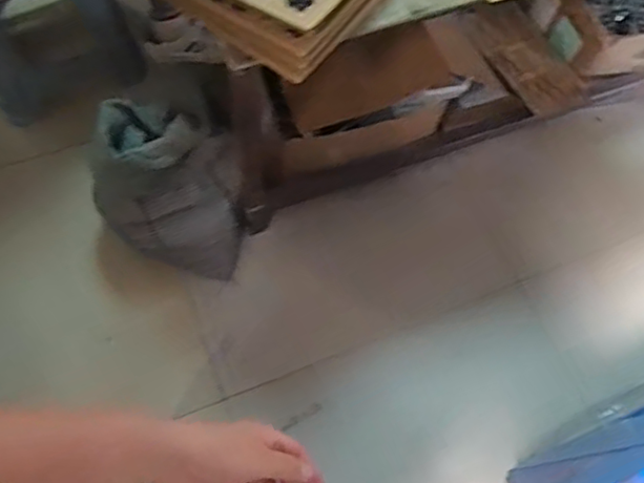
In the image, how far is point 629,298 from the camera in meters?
1.769

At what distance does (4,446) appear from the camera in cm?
47.8

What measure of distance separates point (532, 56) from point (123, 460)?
190.9 centimetres

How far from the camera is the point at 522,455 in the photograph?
1.571 meters

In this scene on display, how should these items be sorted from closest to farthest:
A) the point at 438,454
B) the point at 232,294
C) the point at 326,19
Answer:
the point at 326,19, the point at 438,454, the point at 232,294

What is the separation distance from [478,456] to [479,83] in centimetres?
105.6

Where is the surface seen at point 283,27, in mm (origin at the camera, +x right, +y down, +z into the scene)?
(-62, -338, 990)

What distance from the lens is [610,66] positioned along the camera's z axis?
1.870 m

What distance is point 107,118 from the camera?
63.24 inches

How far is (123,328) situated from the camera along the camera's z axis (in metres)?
1.690

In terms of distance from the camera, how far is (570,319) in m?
1.752

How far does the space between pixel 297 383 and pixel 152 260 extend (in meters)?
0.518

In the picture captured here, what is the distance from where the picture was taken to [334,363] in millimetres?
1671

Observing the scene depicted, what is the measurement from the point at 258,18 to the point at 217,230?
0.741m

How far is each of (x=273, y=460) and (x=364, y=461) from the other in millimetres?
1068

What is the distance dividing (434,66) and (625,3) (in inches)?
32.95

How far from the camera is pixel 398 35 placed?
4.966ft

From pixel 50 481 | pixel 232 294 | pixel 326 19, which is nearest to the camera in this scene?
pixel 50 481

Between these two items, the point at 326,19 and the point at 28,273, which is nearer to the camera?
the point at 326,19

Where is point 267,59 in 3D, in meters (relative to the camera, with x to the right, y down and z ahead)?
(-0.092, -0.307, 1.055)

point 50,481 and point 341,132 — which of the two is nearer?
point 50,481

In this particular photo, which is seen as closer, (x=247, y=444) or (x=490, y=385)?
(x=247, y=444)

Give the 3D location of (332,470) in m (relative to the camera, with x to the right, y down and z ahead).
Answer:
(0.025, 0.554, 1.513)
